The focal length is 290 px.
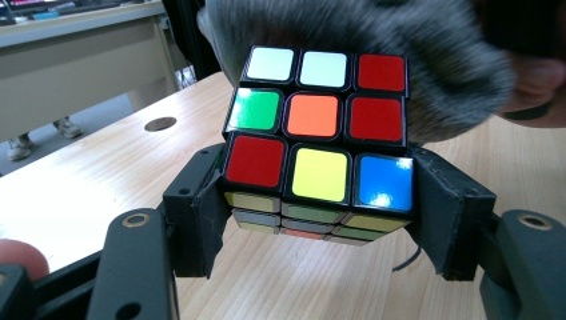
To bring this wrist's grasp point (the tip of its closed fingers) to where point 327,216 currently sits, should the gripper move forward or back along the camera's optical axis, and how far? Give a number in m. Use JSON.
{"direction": "back", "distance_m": 0.028}

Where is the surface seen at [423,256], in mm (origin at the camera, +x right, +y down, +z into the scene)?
(106, 73, 217)

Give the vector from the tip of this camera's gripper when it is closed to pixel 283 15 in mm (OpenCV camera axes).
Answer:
(-9, -67, 6)

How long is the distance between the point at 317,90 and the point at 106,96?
5.710 ft

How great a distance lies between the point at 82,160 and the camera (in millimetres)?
381

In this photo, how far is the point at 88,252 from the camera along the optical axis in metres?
0.247

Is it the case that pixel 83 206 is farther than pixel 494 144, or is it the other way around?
pixel 494 144

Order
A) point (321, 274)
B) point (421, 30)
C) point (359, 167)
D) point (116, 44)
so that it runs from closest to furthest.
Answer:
point (359, 167) < point (421, 30) < point (321, 274) < point (116, 44)

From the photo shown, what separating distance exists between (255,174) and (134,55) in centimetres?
182.7

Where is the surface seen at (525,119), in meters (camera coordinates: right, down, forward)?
(0.152, -0.026, 0.180)

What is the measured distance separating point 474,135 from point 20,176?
564 millimetres

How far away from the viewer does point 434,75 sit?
4.74 inches

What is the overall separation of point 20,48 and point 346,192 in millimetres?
1629

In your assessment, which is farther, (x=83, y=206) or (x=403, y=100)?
(x=83, y=206)

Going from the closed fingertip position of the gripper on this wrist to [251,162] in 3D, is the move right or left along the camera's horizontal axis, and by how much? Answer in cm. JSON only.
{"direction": "left", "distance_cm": 1.9}

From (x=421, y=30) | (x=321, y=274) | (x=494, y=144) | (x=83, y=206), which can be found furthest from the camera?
(x=494, y=144)

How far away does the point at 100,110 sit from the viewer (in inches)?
85.00

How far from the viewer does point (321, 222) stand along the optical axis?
0.301ft

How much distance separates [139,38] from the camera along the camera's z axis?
1.607 metres

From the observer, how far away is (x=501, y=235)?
0.062 metres

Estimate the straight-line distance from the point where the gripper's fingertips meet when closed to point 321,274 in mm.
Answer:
126

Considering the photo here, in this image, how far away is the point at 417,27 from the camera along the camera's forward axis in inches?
4.45

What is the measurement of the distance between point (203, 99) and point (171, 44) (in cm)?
148.7

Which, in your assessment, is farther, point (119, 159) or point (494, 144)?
point (119, 159)

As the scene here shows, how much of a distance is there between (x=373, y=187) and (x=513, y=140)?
0.352 meters

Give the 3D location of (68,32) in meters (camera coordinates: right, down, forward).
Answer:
(-0.973, -0.580, 1.306)

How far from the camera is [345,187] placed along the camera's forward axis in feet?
0.267
